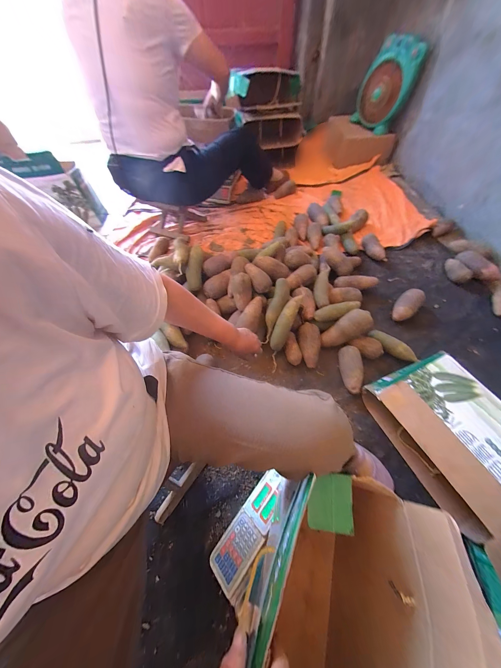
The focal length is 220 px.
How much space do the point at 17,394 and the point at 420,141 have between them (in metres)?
1.758

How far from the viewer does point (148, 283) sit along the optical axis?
0.283 m

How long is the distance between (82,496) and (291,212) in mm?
1390

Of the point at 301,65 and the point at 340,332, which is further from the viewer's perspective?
the point at 301,65

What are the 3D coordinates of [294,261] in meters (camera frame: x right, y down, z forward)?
(0.172, -0.280, 0.845)

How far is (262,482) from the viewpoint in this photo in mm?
593

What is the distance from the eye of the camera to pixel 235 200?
1251mm

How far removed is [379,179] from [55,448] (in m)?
1.753

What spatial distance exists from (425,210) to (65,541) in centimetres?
162.7

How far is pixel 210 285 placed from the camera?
82.4cm

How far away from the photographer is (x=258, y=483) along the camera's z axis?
0.604 m

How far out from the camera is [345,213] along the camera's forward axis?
1.148 m

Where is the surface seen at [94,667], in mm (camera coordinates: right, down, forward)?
(-160, 341, 222)

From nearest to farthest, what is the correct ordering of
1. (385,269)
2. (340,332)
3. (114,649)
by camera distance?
(114,649) < (340,332) < (385,269)

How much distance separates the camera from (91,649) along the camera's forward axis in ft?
0.765

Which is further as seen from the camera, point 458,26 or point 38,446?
point 458,26

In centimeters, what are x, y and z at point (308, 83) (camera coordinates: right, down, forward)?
(40.4, -173.8, 150.6)

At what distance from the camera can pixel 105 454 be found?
21.2 cm

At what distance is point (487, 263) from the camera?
910mm

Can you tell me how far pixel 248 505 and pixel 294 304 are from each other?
59.4 cm

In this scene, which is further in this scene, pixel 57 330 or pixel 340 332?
pixel 340 332

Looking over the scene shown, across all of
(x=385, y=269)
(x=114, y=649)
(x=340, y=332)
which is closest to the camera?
(x=114, y=649)

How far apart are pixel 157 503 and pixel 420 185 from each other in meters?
1.788
